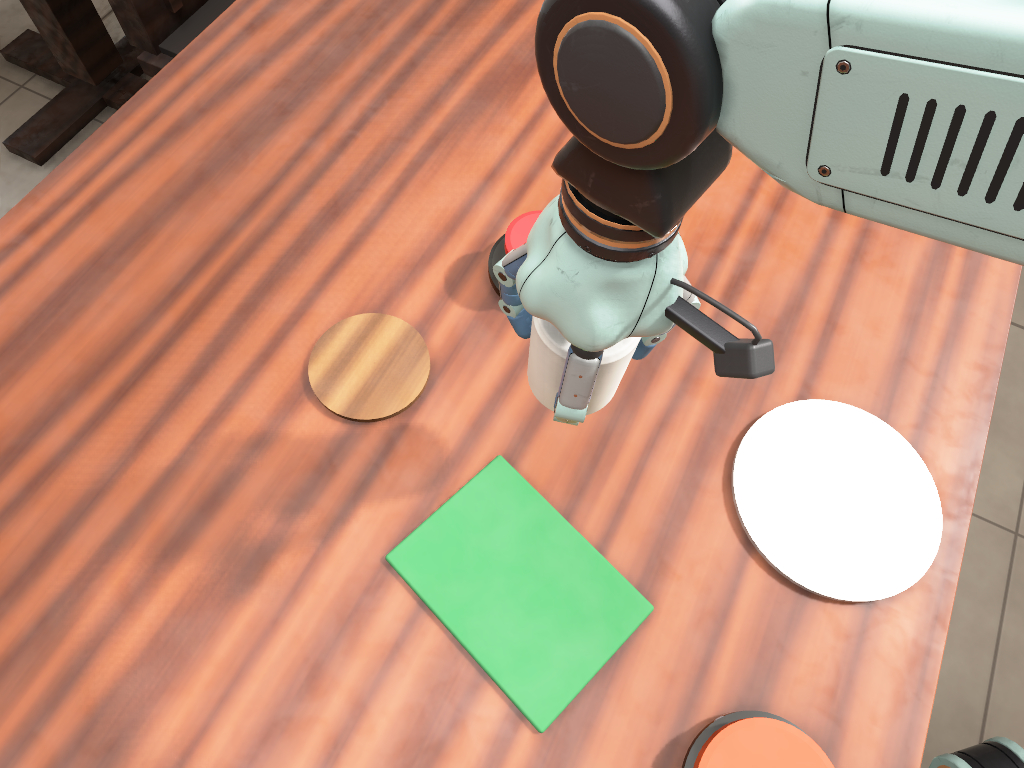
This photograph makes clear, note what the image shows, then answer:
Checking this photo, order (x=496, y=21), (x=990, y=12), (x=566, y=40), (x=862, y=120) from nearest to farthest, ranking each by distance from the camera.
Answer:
(x=990, y=12), (x=862, y=120), (x=566, y=40), (x=496, y=21)

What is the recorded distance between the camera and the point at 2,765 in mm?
498

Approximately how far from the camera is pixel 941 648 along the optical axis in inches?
22.15

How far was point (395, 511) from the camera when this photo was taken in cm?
59.2

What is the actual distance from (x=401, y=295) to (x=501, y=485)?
21.8 cm

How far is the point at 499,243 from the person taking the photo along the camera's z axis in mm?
700

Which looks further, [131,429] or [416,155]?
[416,155]

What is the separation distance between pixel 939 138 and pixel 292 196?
65.8 cm

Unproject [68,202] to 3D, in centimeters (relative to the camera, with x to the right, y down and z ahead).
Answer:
(-45.3, -18.5, 71.9)

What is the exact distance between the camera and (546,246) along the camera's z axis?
359 millimetres

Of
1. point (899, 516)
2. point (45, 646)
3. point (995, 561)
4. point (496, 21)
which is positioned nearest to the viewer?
point (45, 646)

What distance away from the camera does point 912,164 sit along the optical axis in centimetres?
19.9

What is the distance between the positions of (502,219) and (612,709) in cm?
47.2

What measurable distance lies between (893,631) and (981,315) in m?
0.345

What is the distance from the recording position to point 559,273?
1.138ft

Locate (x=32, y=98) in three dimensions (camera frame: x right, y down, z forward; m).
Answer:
(-1.206, -0.718, 1.771)

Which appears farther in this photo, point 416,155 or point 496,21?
point 496,21

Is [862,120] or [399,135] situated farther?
[399,135]

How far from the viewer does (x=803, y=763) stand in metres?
0.496

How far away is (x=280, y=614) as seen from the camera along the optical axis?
0.551 metres

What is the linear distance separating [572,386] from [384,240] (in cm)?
38.9

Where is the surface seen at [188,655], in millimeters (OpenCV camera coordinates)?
(-246, 206, 535)

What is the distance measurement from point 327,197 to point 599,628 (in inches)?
19.77
